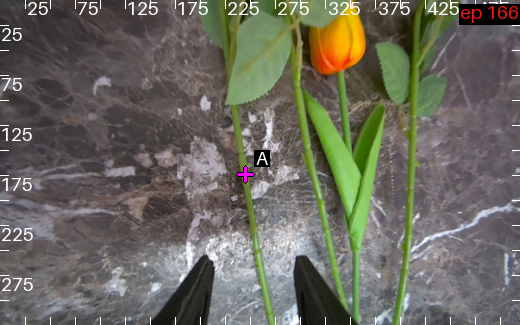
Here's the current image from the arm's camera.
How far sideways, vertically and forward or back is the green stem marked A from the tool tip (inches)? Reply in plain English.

The fingertips will meet the green stem marked A after a gripper-frame move of 0.2 inches left, 1.0 inches up and 1.8 inches forward.

